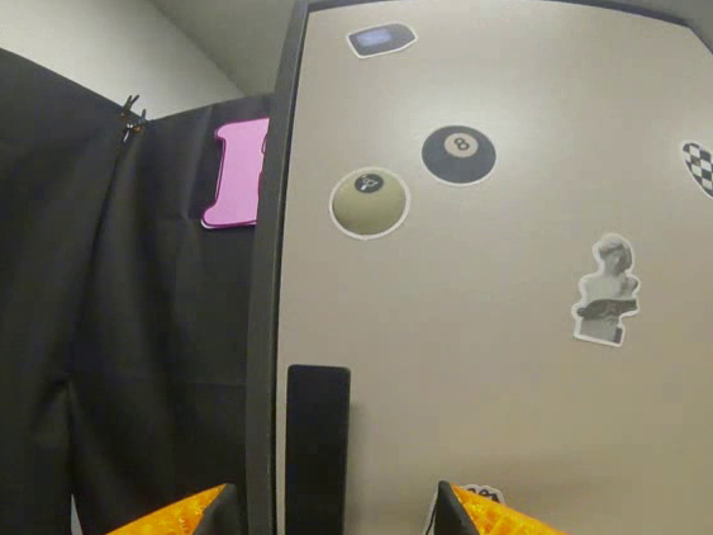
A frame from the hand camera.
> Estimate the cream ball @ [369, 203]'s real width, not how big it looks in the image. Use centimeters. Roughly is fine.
5 centimeters
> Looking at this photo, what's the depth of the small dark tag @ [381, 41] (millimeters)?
237 millimeters
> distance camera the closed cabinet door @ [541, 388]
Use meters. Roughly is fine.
0.18 meters
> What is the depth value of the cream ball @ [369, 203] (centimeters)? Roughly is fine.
22 centimeters
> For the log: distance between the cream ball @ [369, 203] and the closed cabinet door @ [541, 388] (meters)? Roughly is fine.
0.15 meters
